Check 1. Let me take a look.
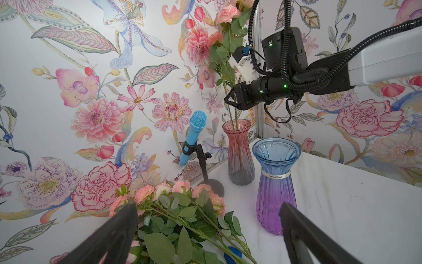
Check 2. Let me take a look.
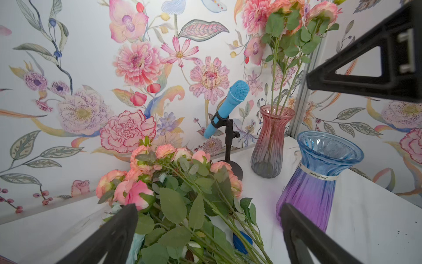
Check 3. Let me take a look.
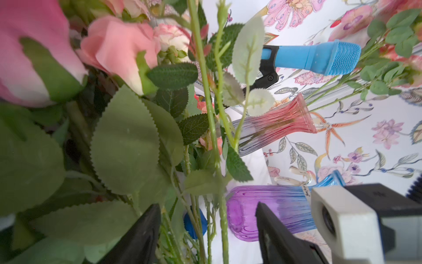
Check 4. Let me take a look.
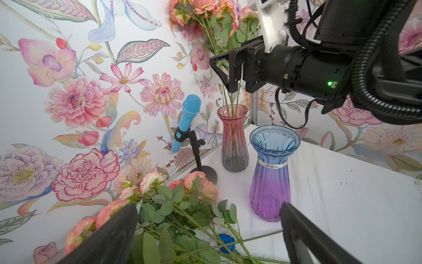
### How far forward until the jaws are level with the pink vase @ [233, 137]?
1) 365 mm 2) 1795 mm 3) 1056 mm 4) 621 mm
1

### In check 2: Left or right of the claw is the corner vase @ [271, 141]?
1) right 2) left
1

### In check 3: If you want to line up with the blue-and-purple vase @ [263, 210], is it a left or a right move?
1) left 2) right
2

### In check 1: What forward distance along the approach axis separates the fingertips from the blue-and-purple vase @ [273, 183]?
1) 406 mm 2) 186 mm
2

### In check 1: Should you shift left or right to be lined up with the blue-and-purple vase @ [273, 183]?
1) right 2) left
1

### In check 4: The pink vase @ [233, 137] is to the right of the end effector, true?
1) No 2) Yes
2

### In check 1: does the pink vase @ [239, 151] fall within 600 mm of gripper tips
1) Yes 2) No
1

